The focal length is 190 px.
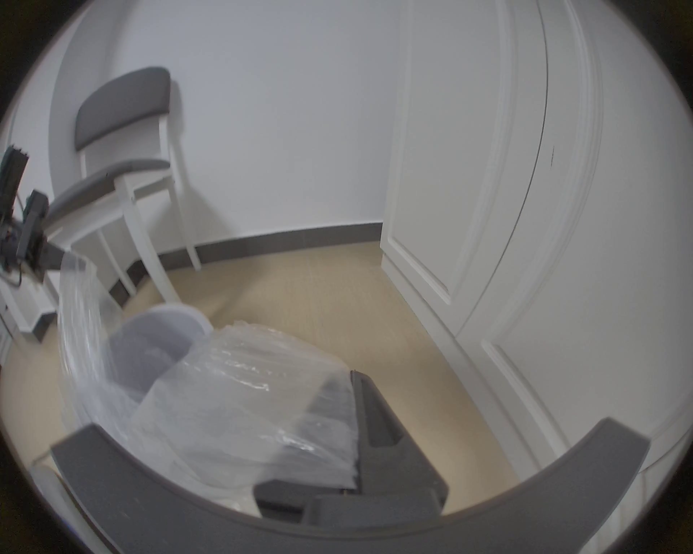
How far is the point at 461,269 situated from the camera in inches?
12.25

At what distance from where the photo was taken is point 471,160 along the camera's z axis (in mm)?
237

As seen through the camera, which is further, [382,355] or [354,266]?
[354,266]

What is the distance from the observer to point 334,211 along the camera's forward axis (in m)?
0.74

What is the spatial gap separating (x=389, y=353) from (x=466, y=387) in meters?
0.20

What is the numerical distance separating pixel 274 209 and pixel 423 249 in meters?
0.55

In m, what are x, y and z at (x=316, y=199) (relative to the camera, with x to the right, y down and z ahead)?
(-0.118, -0.306, 0.687)

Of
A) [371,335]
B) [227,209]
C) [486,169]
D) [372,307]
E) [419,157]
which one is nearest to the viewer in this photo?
[486,169]

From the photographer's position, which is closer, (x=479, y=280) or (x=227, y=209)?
(x=479, y=280)

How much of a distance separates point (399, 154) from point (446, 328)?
0.45 metres

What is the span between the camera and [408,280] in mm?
496

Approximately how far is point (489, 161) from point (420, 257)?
263mm

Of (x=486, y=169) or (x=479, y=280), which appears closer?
(x=486, y=169)

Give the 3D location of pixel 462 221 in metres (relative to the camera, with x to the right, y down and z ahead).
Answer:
(0.207, -0.102, 0.291)

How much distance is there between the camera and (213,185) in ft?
1.75

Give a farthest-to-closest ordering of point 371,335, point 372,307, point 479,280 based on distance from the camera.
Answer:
point 372,307
point 371,335
point 479,280

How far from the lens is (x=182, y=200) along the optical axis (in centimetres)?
51.4

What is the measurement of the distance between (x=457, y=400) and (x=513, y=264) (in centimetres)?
29.9

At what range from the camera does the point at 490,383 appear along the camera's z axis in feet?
0.83

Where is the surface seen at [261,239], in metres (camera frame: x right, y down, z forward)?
(-0.344, -0.160, 0.709)

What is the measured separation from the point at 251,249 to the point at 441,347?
75.7cm

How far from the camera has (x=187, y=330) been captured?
199mm

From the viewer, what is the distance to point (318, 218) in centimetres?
73.3
